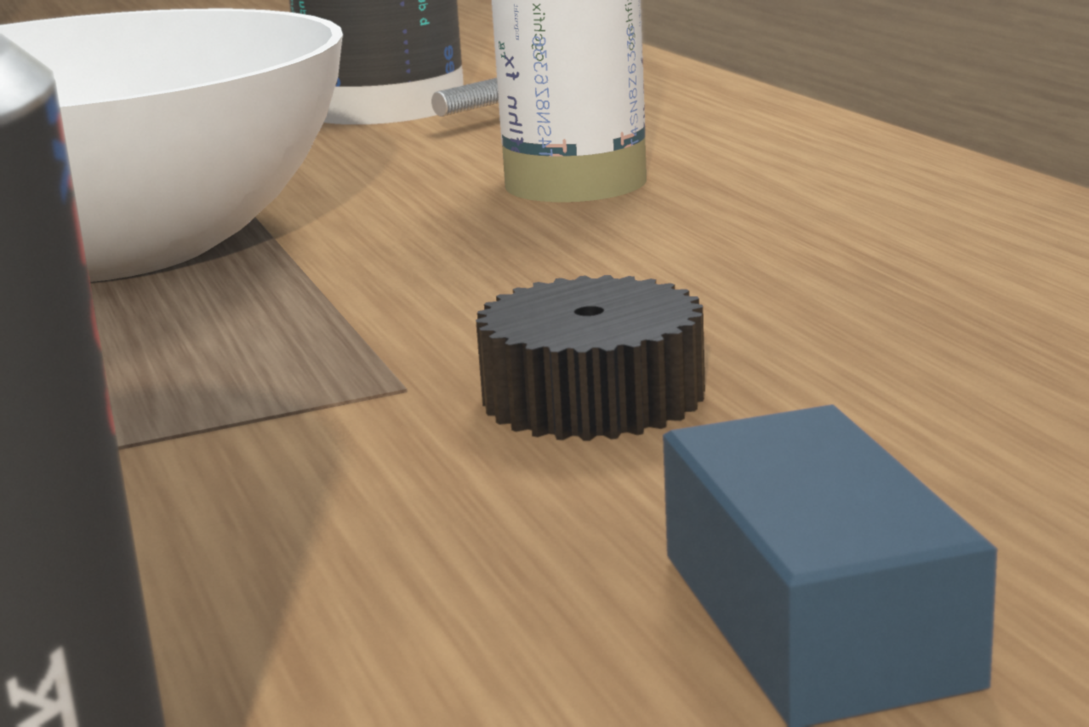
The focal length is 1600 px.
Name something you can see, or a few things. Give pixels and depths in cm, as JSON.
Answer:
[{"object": "block", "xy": [829, 565], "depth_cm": 22.9}]

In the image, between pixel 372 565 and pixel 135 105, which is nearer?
pixel 372 565

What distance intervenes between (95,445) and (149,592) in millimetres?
110

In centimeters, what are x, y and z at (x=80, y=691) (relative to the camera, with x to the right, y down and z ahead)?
(-5.3, 3.7, 18.1)

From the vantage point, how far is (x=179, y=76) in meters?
0.54

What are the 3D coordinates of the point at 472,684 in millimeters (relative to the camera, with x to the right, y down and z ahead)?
(-11, 51, 253)

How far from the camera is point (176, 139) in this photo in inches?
16.29

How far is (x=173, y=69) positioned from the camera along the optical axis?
1.769ft

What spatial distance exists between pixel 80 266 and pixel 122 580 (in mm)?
38

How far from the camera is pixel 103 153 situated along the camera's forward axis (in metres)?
0.41

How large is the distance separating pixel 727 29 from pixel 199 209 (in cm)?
407.7

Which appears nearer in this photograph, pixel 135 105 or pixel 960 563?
pixel 960 563

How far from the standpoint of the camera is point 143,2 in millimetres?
990

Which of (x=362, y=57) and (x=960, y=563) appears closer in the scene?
(x=960, y=563)

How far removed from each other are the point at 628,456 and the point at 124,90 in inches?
11.31

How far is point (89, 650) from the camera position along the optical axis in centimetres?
18.2

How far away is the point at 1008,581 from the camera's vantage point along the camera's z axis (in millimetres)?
272

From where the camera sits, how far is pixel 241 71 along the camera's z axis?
1.740ft
